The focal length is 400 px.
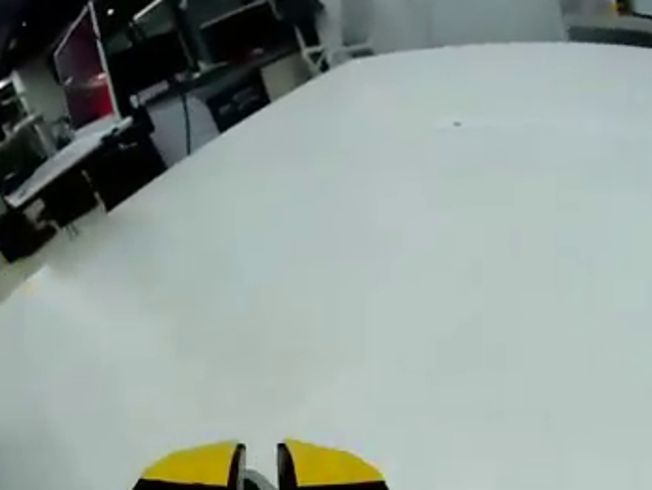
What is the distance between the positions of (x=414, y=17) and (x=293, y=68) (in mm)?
871

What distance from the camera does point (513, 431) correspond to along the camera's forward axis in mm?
155

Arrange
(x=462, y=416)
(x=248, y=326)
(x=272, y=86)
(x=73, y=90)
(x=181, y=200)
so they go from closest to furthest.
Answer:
(x=462, y=416) → (x=248, y=326) → (x=181, y=200) → (x=73, y=90) → (x=272, y=86)

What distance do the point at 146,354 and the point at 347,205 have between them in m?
0.22

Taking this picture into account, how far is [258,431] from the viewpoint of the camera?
193 millimetres

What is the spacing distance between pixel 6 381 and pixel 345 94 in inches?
28.43

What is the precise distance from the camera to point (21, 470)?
0.18m

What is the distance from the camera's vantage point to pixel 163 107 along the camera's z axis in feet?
6.51

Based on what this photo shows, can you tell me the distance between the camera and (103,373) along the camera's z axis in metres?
0.26

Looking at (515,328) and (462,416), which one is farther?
(515,328)

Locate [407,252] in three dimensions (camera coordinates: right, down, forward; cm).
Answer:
(6.0, 0.5, 28.7)

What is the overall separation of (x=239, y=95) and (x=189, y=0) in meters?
1.90

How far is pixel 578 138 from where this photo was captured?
35.7 centimetres

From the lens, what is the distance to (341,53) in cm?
233.2

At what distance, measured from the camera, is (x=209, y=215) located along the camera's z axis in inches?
17.45

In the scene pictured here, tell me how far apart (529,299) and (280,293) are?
17.5cm

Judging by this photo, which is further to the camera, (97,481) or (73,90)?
(73,90)

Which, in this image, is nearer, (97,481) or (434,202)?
(97,481)

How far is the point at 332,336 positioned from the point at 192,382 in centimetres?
9.5

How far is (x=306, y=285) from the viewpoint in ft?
0.94

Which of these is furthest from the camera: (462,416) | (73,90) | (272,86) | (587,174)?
(272,86)

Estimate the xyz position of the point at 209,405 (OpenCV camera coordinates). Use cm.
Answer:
(-6.7, 9.7, 21.6)

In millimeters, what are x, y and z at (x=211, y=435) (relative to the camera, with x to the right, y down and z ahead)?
(-61, 108, 197)
